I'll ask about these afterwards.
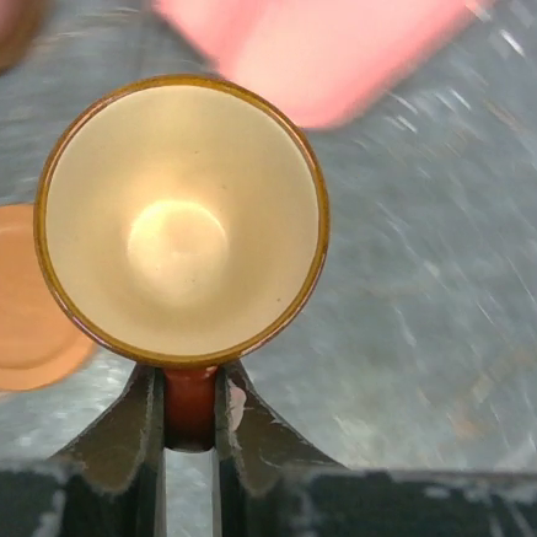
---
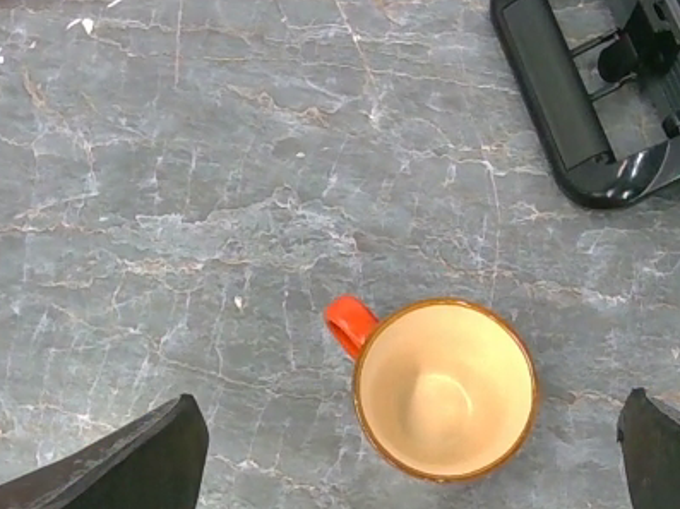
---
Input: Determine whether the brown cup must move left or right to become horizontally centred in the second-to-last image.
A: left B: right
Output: B
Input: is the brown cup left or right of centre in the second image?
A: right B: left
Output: A
